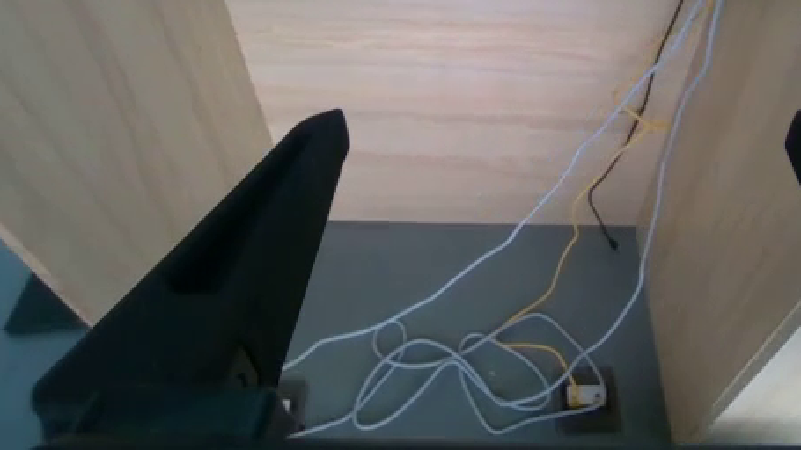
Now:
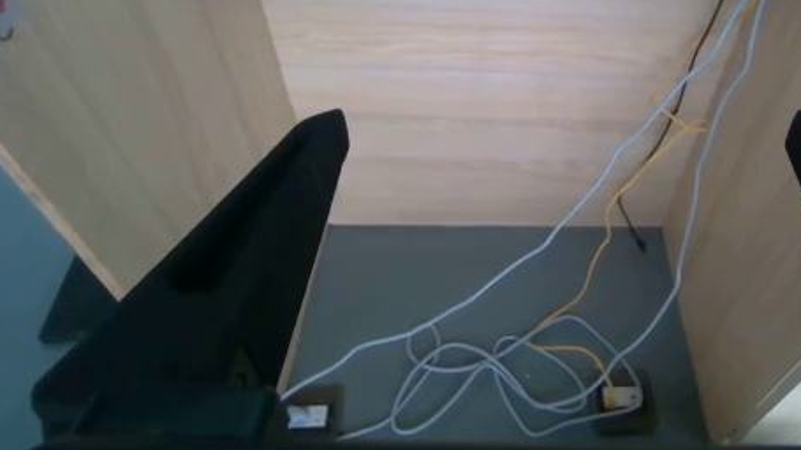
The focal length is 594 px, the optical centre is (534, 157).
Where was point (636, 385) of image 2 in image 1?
[600, 384]
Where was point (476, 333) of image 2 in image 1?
[442, 329]
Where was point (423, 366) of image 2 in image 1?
[388, 362]
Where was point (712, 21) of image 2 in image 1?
[673, 19]
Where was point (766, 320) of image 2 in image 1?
[722, 318]
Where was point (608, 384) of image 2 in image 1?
[571, 382]
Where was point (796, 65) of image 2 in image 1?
[750, 63]
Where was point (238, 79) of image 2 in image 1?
[194, 73]
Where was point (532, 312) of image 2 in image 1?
[500, 309]
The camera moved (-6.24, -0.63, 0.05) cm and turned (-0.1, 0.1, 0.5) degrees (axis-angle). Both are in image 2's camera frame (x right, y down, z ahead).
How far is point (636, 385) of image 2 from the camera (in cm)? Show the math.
In image 1: (600, 384)
Lens distortion: small
Corrected for the turn = (600, 384) rotated by (0.1, -0.1, -0.5) degrees = (601, 382)
Shift in x = 601 − 636 = -35 px
Pixels from centre = 601 − 534 = 67 px
Depth = (focal length × move right − pixels from centre × move ahead) ÷ shift = (594 × (-6.24) − 67 × 0.05) ÷ (-35) = (-3706.56 − 3.35) ÷ (-35) = -3709.91 ÷ (-35) = 106.0 cm
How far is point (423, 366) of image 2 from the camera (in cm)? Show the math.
In image 1: (388, 362)
Lens distortion: small
Corrected for the turn = (388, 362) rotated by (0.1, -0.1, -0.5) degrees = (389, 362)
Shift in x = 389 − 423 = -34 px
Pixels from centre = 389 − 534 = -145 px
Depth = (focal length × move right − pixels from centre × move ahead) ÷ shift = (594 × (-6.24) − (-145) × 0.05) ÷ (-34) = (-3706.56 − (-7.25)) ÷ (-34) = -3699.31 ÷ (-34) = 108.8 cm
